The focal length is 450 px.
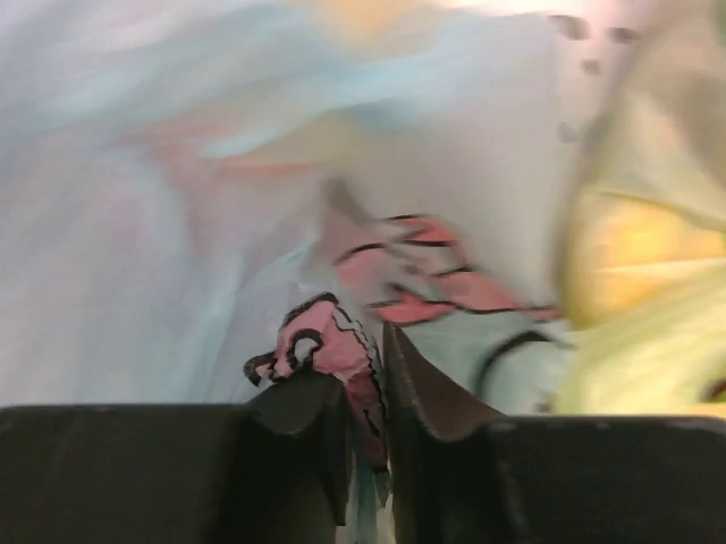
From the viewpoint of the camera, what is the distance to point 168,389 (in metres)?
0.195

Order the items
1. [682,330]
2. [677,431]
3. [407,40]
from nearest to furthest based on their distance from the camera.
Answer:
[677,431]
[682,330]
[407,40]

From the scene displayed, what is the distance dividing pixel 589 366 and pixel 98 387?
0.206 m

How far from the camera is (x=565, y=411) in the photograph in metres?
0.163

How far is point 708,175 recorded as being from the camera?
6.67 inches

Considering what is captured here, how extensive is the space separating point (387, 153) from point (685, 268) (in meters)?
0.138

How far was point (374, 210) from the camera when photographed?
22.3 cm

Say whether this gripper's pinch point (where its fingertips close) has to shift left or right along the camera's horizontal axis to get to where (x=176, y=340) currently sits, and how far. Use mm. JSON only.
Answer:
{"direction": "left", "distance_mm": 87}

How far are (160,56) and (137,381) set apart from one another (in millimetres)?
153

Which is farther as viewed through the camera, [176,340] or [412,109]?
[412,109]

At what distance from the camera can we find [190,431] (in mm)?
33

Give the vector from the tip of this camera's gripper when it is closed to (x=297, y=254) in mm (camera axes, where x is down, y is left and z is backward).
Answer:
(-29, 33, -57)

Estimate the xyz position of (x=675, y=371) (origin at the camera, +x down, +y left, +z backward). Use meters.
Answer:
(0.032, -0.105, -0.152)

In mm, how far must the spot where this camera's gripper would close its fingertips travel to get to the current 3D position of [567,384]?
78

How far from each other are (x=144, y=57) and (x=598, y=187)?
216 millimetres

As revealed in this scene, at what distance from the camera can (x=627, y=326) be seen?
6.27 inches

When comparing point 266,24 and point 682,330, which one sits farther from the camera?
point 266,24

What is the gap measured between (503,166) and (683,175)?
81mm

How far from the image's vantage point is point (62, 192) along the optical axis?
208 millimetres

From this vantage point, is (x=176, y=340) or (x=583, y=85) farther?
(x=583, y=85)

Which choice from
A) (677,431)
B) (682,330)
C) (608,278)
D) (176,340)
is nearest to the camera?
(677,431)

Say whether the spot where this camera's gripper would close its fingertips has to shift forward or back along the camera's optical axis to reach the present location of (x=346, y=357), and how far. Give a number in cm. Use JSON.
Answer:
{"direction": "back", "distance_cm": 4.3}

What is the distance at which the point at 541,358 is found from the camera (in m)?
0.166

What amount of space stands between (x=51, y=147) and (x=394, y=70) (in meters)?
0.168

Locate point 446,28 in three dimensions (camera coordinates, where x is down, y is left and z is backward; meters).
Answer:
(-0.127, -0.038, -0.225)

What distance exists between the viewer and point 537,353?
0.166 meters

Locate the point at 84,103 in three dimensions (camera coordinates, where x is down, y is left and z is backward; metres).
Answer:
(-0.083, 0.136, -0.209)
